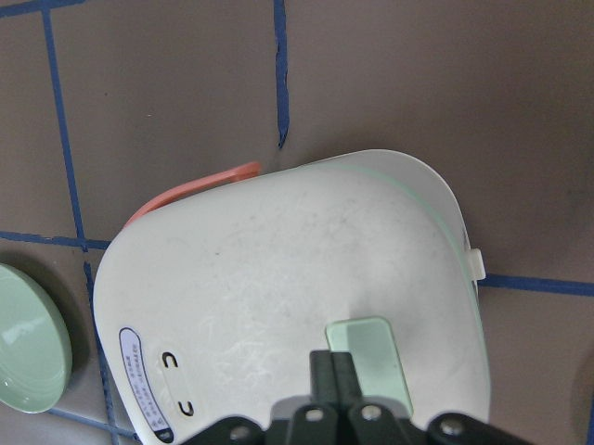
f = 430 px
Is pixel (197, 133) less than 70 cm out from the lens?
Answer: Yes.
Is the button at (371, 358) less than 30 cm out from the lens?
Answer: Yes.
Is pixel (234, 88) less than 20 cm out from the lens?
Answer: No.
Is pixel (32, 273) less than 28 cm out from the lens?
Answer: No.
